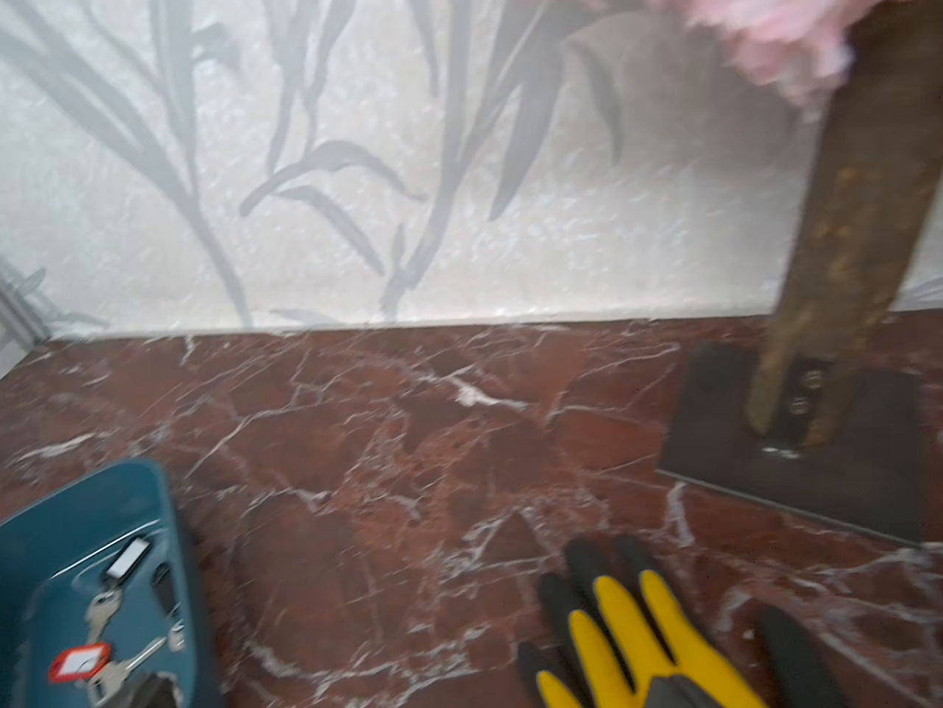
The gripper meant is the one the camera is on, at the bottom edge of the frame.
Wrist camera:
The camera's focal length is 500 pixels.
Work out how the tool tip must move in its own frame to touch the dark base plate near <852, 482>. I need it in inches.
right: 11.2; down: 3.6; forward: 8.1
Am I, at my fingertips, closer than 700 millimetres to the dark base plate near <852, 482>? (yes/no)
Yes
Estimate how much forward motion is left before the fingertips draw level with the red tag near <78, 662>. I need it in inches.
7.1
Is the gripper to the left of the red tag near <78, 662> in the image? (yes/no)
No
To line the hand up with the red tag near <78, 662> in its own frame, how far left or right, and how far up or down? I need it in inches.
left: 9.4; down: 8.8
